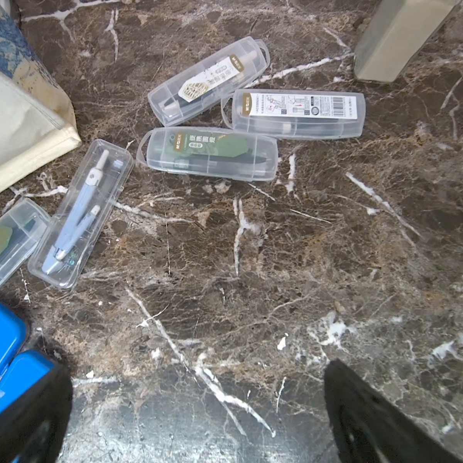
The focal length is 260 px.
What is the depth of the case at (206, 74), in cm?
27.2
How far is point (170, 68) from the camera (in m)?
0.295
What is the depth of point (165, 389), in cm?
22.6
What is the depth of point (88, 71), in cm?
30.0
